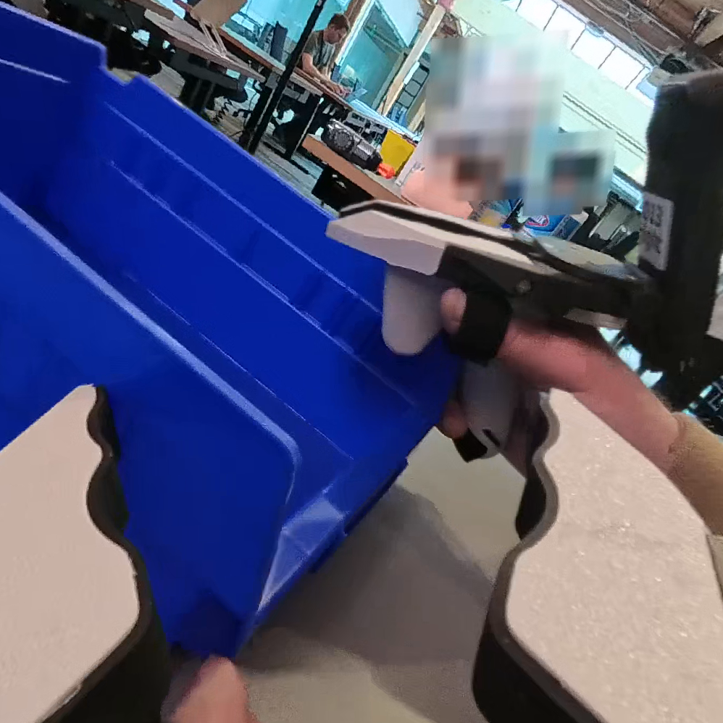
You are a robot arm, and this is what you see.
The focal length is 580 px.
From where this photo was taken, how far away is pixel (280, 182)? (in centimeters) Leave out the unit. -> 32.8
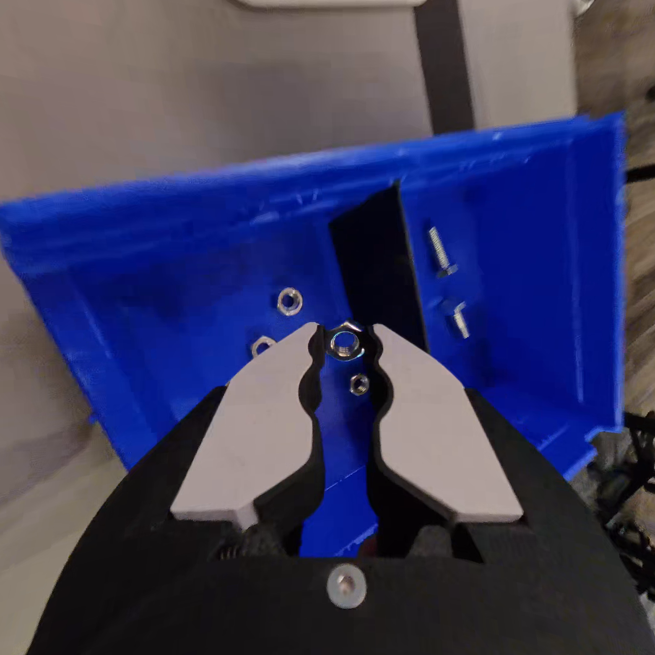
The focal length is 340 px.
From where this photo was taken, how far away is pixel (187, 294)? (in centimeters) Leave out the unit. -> 19.4
